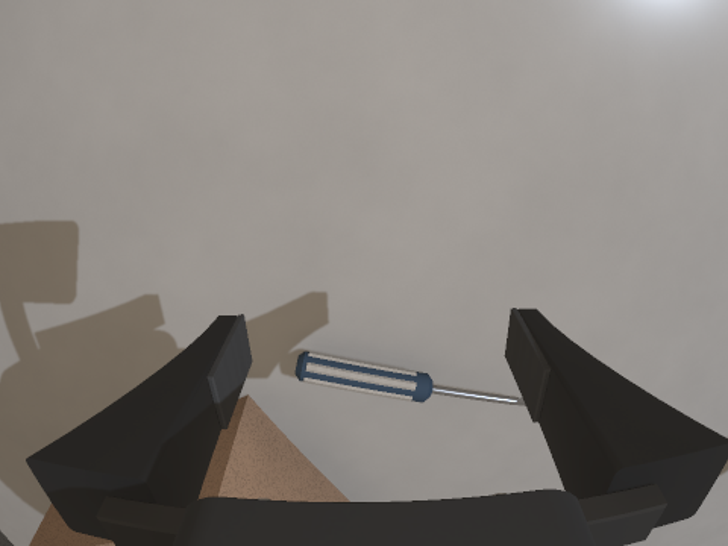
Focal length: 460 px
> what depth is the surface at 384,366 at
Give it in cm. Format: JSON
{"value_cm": 22.5}
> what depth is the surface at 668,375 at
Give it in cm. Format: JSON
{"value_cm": 24.1}
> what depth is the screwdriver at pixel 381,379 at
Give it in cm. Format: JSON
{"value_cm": 21.9}
